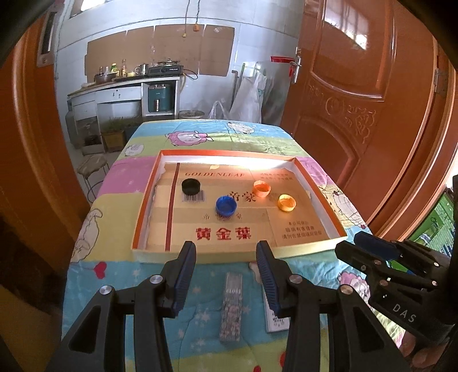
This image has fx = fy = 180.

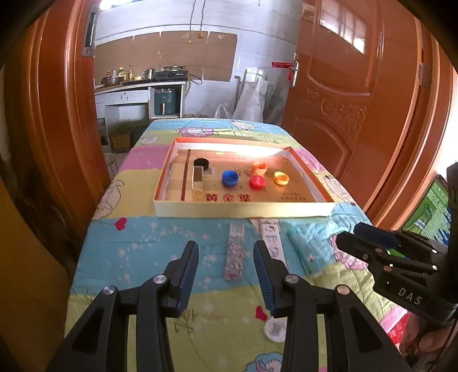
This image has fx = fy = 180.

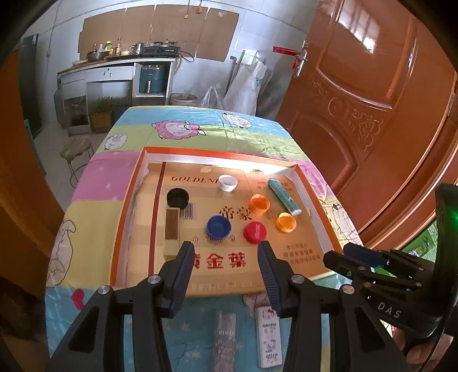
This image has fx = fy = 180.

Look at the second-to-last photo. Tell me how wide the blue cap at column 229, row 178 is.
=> Roughly 32 millimeters.
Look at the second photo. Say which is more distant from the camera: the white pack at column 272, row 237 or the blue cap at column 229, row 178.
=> The blue cap is farther.
